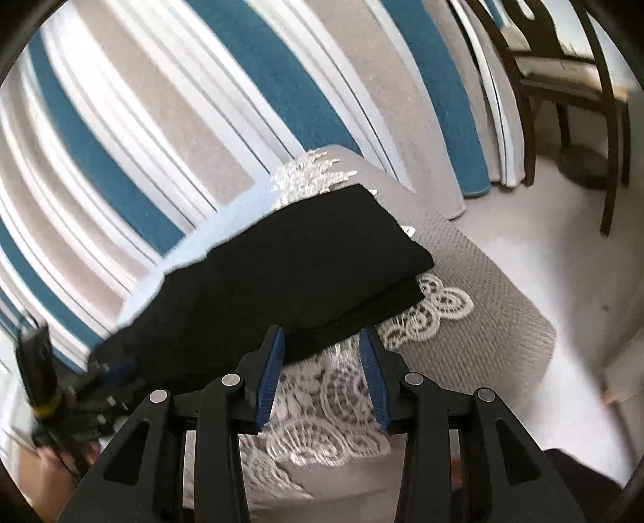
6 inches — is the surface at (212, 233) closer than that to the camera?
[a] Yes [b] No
[b]
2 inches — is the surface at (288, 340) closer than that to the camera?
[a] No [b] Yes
[a]
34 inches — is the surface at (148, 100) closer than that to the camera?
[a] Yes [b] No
[a]
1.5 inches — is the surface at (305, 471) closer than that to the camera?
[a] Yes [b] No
[b]
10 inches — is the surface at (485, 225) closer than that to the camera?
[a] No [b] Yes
[a]
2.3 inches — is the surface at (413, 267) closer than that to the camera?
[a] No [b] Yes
[a]
